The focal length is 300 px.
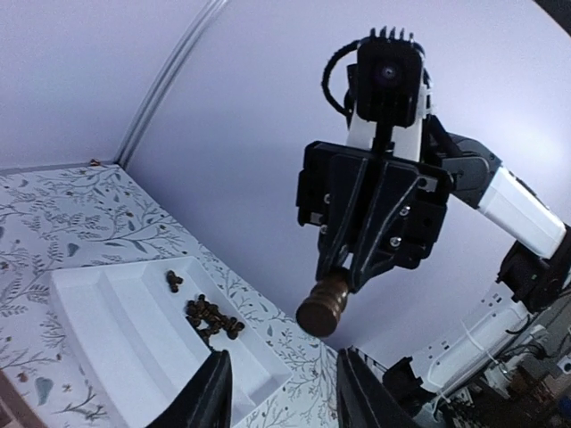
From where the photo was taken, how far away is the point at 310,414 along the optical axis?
1.333 ft

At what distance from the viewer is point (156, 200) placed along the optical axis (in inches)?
27.69

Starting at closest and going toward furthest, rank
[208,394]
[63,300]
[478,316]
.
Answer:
[208,394] → [63,300] → [478,316]

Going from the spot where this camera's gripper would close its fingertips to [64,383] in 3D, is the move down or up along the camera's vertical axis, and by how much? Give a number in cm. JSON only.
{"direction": "down", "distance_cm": 12.9}

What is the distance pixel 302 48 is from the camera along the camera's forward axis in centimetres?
56.4

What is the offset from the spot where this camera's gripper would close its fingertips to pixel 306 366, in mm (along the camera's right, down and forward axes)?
(42, 232, 411)

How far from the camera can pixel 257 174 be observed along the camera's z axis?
630 mm

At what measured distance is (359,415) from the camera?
0.212 ft

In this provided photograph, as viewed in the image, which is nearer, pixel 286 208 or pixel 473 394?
pixel 286 208

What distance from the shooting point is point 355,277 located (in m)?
0.124

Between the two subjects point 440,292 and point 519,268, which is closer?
point 519,268

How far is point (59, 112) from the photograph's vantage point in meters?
0.443

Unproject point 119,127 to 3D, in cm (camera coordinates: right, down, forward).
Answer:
(-38.7, -19.4, 63.0)

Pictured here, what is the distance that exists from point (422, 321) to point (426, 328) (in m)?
0.022

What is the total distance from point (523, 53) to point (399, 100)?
59.1cm

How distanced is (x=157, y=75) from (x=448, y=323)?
34.68 inches

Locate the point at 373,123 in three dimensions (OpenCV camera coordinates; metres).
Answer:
(0.055, -0.052, 0.174)

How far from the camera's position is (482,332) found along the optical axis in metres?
0.348

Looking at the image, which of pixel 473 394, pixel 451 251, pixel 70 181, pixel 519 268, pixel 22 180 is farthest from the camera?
pixel 473 394

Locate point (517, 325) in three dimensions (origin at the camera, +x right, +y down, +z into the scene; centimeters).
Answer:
(34.4, 17.0, 33.3)

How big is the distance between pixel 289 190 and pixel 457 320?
480 millimetres

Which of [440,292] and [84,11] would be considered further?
[440,292]

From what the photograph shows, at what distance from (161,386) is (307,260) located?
39.7cm

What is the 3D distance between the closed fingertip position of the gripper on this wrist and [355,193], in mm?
92

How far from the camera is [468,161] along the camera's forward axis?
0.235 m

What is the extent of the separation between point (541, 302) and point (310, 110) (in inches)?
20.67

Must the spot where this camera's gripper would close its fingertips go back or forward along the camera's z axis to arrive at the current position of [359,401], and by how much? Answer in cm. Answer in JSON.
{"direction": "back", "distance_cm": 2.8}
